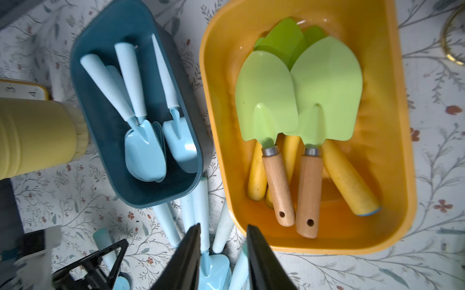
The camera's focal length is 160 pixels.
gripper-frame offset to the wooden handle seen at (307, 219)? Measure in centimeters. right: 8.4 centimeters, down: 5.3 centimeters, forward: 5.5 centimeters
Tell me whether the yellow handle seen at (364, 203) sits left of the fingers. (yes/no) no
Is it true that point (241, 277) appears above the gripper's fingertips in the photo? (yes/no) no
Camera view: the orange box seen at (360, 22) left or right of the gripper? right
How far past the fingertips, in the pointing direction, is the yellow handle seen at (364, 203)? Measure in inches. roughly 2.2 inches
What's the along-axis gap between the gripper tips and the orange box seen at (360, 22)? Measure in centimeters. roughly 12.3 centimeters
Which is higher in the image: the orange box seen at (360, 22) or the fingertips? the orange box seen at (360, 22)
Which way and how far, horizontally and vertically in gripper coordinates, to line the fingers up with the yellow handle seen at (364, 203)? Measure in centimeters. right: 13.6 centimeters, down: 3.5 centimeters
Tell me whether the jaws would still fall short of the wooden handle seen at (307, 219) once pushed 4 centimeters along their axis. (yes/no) yes
